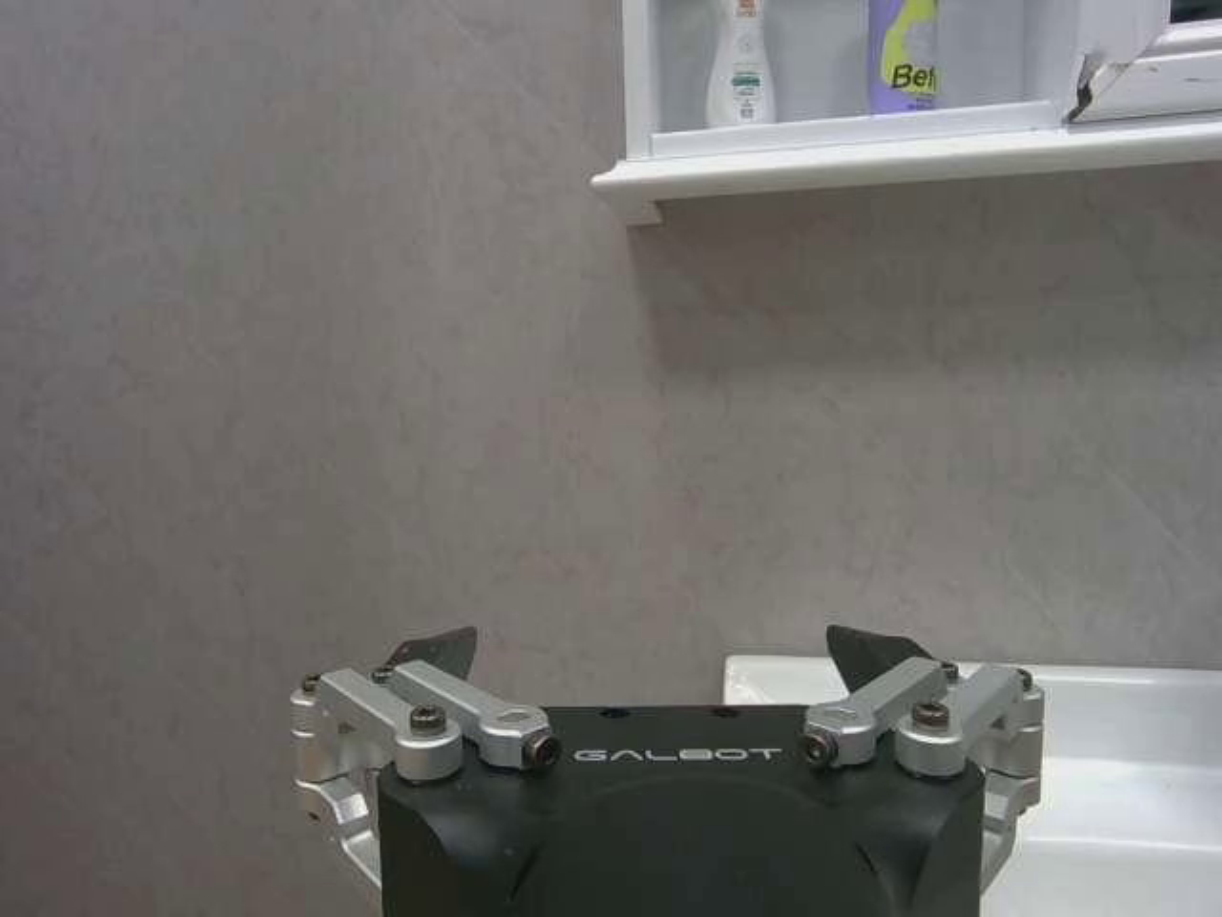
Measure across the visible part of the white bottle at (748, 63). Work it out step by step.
Physical span ≈ 3.7 cm
Edge pixels: (715, 63), (768, 63)
Span in pixels = 768 - 715 = 53 px
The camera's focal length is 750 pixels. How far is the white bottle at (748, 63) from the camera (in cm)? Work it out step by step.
Depth = focal length * physical span / span in pixels = 750 * 3.7 / 53 = 52.4 cm
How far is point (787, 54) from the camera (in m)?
0.57
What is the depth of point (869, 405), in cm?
59.6
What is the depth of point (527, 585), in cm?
67.5
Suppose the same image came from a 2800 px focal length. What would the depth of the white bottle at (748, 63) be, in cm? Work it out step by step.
Depth = focal length * physical span / span in pixels = 2800 * 3.7 / 53 = 195.5 cm
